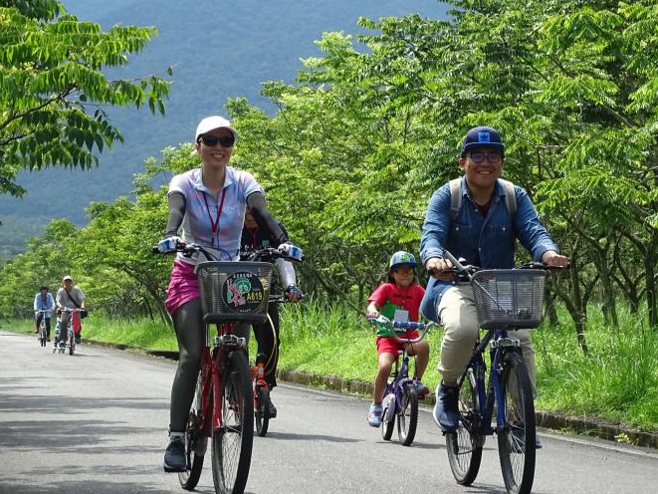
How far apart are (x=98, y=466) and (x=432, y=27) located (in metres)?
12.1

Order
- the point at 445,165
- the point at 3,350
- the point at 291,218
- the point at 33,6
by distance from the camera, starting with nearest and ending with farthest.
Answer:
the point at 33,6
the point at 445,165
the point at 291,218
the point at 3,350

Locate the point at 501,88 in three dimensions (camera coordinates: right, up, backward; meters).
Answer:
(2.26, 2.08, -15.58)

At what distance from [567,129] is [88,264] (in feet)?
126

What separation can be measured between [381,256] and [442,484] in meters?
23.3

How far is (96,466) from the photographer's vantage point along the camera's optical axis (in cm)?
894

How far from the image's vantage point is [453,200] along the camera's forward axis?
7.26 m

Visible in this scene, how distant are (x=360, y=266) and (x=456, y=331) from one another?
81.9 feet

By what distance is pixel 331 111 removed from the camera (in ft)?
92.3

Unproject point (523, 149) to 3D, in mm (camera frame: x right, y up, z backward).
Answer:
(2711, 1356, -16604)

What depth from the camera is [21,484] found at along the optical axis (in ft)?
26.7

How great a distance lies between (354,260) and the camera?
106ft

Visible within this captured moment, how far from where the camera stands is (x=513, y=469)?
7.00m

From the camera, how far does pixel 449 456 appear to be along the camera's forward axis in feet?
26.0

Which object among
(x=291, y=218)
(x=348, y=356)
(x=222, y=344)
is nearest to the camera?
(x=222, y=344)

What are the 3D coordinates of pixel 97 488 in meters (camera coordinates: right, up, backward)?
(-1.50, -1.56, -7.84)

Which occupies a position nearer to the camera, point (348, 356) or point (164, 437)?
point (164, 437)

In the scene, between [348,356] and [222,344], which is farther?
[348,356]

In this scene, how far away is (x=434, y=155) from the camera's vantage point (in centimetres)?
1652

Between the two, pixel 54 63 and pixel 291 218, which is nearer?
pixel 54 63

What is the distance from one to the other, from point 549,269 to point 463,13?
16091 mm

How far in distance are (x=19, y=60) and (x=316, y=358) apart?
42.5 feet

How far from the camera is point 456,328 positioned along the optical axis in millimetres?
7255
